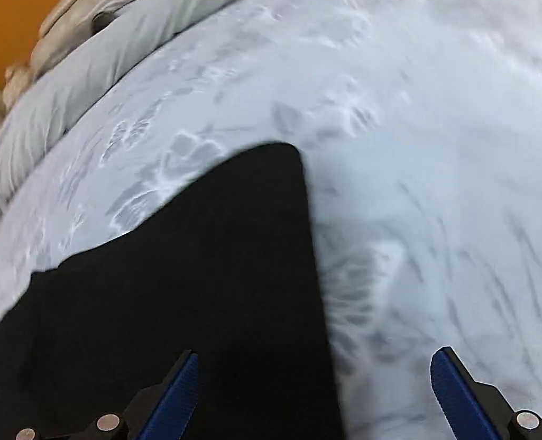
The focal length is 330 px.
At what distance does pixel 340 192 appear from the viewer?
0.182 metres

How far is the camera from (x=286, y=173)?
0.665ft

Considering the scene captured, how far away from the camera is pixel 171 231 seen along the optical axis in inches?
8.78

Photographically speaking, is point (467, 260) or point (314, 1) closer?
point (467, 260)

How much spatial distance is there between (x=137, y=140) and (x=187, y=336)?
0.298 m

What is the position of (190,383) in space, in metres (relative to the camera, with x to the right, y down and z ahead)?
(-0.032, 0.059, 0.108)

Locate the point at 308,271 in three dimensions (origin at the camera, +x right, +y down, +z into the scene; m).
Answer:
(0.019, 0.025, 0.162)

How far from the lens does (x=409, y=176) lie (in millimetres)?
165

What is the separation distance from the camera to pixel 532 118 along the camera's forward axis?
0.468ft

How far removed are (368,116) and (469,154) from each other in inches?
2.89

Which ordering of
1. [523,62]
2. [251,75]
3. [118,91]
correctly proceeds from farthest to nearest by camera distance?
[118,91]
[251,75]
[523,62]

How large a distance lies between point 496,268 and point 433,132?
0.091m

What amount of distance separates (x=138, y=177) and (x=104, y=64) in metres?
0.602

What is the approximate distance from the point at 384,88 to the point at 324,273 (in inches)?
5.62

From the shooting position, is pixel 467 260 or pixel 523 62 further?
pixel 523 62

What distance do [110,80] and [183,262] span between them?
752 mm

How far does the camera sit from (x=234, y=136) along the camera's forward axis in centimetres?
26.8

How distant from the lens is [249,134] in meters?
0.258

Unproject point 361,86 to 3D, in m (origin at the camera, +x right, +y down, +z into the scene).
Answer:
(0.064, -0.102, 0.226)

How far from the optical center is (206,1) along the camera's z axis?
608 mm

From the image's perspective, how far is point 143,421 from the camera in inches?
2.86

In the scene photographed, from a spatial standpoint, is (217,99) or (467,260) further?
(217,99)

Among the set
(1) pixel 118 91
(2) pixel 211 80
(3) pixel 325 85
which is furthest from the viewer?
(1) pixel 118 91
